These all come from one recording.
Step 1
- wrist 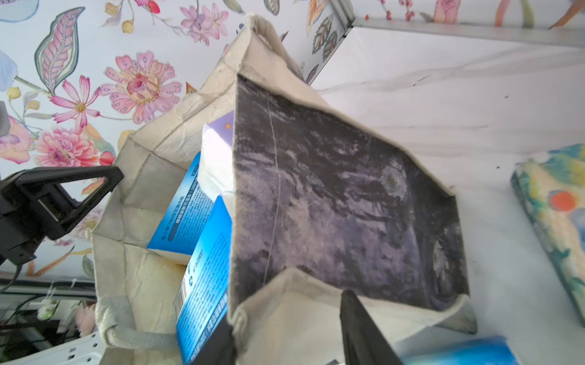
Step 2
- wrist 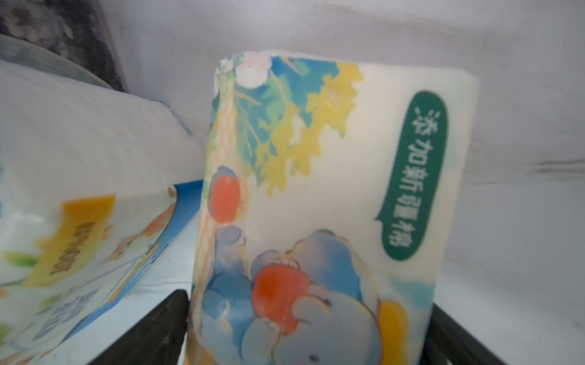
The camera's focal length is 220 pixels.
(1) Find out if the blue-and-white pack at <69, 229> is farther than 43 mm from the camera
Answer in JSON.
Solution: {"value": true}
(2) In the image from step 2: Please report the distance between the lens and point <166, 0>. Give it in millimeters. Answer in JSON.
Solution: {"value_mm": 138}
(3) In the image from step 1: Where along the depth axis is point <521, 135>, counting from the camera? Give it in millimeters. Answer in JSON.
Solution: {"value_mm": 267}
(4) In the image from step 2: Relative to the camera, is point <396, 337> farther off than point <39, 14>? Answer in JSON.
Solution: {"value": false}
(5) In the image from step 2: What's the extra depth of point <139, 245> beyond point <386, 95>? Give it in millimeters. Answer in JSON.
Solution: {"value_mm": 49}
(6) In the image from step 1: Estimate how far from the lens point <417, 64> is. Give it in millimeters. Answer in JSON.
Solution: {"value_mm": 400}
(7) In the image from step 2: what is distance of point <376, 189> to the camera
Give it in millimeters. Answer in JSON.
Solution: {"value_mm": 63}
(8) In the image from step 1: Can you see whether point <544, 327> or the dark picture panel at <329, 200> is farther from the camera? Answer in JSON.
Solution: {"value": "point <544, 327>"}
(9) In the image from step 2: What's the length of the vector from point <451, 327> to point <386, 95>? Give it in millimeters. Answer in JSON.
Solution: {"value_mm": 71}
